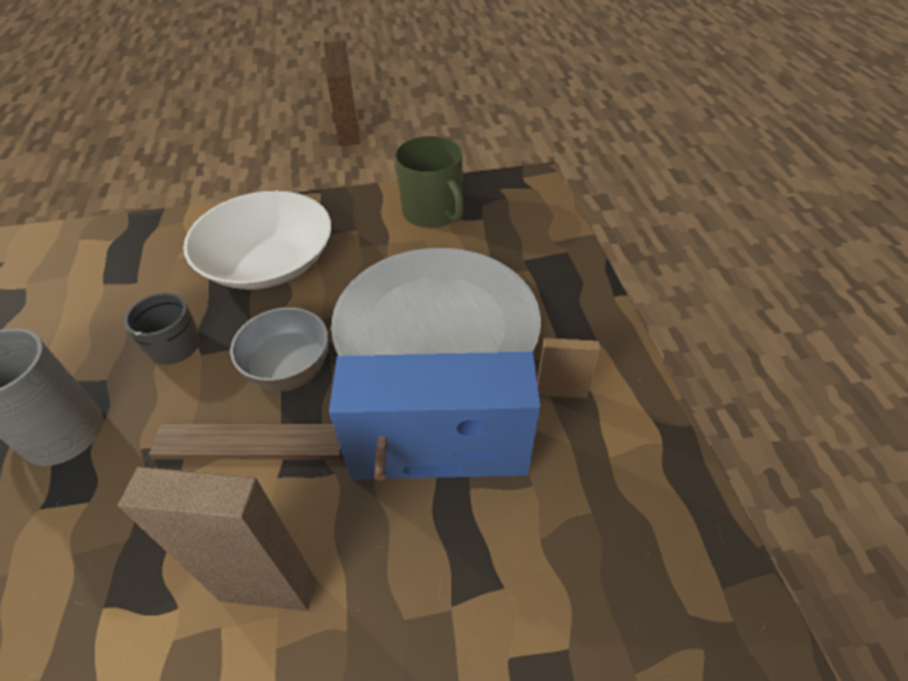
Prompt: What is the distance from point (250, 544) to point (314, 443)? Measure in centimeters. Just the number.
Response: 20

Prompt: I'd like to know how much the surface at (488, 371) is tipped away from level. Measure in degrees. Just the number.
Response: 0

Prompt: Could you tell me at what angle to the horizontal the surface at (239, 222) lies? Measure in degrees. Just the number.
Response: 48

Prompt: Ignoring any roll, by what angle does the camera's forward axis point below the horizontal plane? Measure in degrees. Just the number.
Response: 49

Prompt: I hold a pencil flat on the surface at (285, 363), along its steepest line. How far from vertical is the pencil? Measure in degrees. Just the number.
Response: 90

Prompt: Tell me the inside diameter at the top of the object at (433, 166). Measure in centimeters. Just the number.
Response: 8

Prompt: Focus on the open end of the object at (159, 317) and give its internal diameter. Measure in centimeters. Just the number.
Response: 5

